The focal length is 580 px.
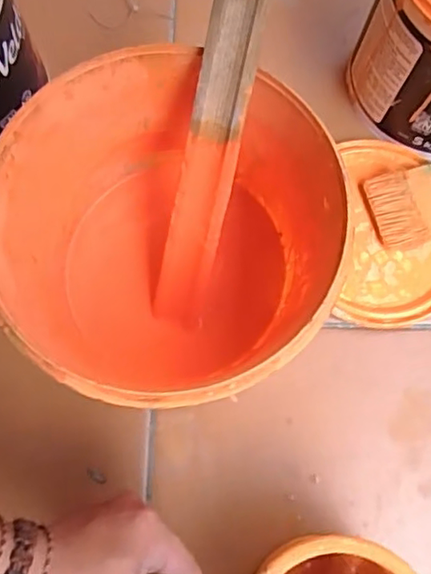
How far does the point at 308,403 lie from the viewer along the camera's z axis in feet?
1.655

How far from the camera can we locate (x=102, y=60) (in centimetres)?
35.5

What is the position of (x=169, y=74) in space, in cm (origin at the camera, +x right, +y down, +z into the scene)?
(-3.2, -15.0, 38.3)

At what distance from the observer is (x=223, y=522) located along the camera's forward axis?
492 millimetres

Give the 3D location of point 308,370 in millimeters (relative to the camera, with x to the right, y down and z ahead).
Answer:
(79, 65, 509)

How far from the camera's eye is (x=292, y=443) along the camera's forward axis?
1.641 feet

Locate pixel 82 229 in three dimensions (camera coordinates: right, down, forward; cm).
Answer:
(-11.6, -5.4, 50.7)

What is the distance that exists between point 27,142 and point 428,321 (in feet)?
1.217

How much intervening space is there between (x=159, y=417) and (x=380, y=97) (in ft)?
1.125

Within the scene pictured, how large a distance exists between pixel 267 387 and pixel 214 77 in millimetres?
266

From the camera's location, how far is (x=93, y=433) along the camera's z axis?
503 millimetres

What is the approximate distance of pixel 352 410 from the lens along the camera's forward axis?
503 millimetres

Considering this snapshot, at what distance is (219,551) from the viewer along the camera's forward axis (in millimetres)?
487

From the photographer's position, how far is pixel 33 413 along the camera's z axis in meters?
0.515

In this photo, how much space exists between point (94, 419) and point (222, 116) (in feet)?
0.904

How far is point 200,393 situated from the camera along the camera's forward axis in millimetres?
320
